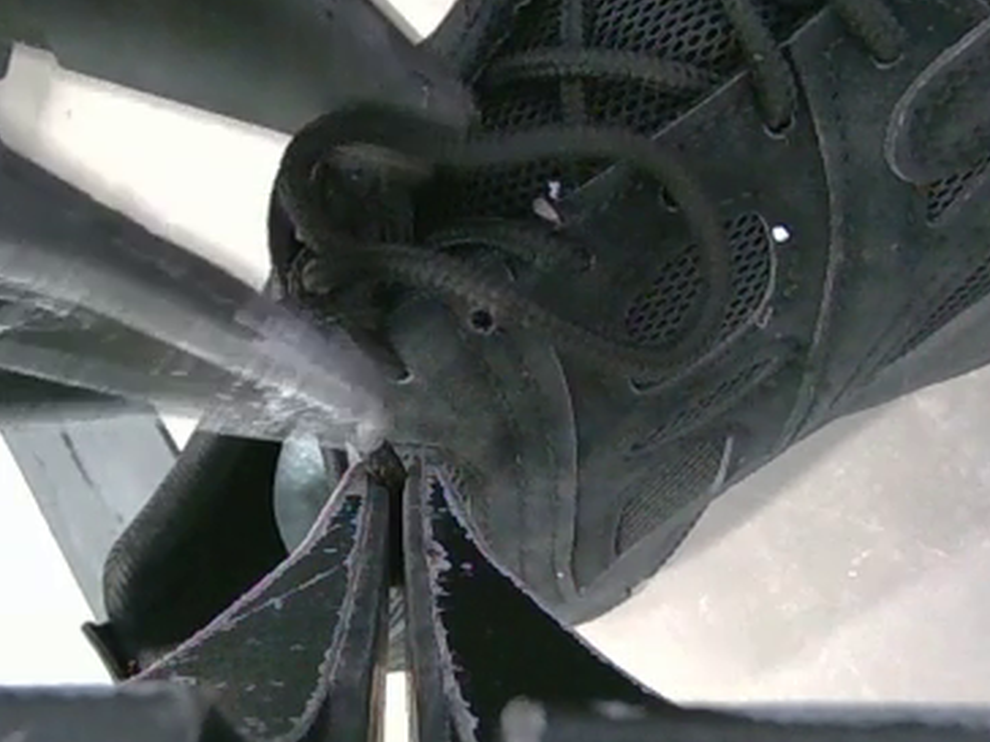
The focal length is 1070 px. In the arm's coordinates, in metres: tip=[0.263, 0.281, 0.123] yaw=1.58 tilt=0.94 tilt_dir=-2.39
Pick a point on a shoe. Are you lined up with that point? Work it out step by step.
Shoe: pixel (896, 17)
Where the gripper would land if lowered straight down: (471, 457)
Gap right in the picture ~ 0.050 m
Gap up in the picture ~ 0.063 m
Picture right, in the arm's axes = (cos(yaw), sin(yaw)) = (cos(1.58), sin(1.58)) = (-0.009, 1.000)
Picture up, in the arm's axes = (-sin(yaw), cos(yaw)) = (-1.000, -0.009)
Move = gap right * picture right + gap up * picture up = 0.050 * (-0.009, 1.000) + 0.063 * (-1.000, -0.009) = (-0.063, 0.049) m
New position = tip + move = (0.263, 0.281) + (-0.063, 0.049) = (0.200, 0.330) m
Length of the move = sqrt((-0.063)**2 + 0.049**2) = 0.080 m
Lined up (within 0.02 m)? 0.080 >= 0.02, so no
